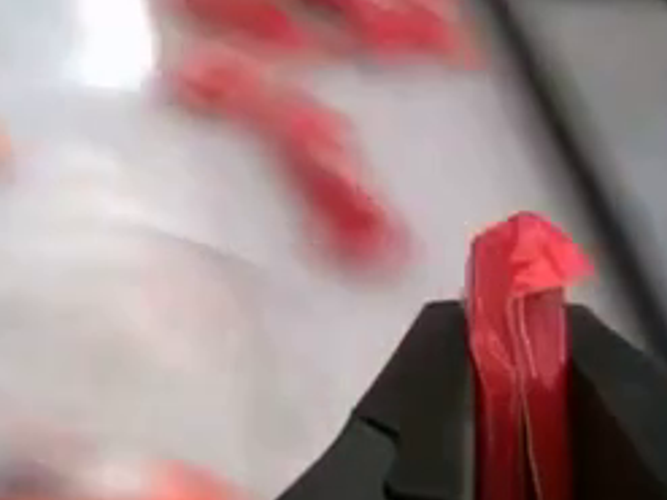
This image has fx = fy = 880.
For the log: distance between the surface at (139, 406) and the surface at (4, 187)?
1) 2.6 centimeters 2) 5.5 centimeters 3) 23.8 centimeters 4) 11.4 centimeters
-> 4
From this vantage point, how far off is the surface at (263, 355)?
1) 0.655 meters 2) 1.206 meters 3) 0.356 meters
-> 3
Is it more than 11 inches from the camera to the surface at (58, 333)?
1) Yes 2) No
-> 1
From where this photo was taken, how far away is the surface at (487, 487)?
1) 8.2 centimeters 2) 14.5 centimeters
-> 1
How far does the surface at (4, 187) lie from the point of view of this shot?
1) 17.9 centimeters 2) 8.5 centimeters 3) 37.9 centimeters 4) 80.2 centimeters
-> 3
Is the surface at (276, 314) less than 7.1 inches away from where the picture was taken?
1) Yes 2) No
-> 2
